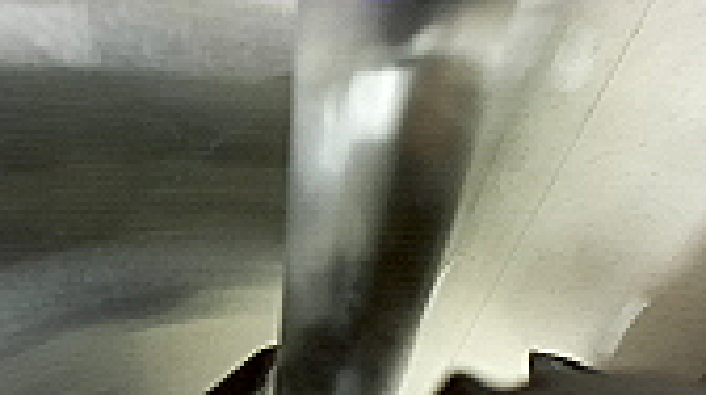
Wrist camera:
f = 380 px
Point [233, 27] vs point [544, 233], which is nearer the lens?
point [233, 27]
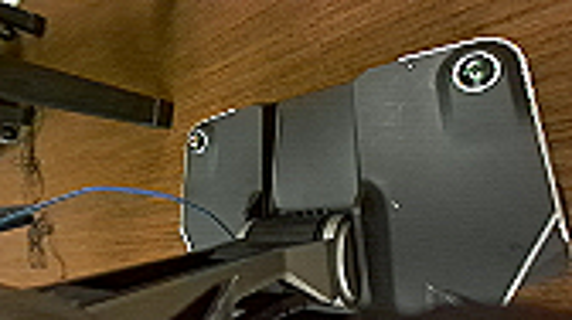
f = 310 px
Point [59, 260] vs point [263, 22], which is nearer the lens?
point [263, 22]
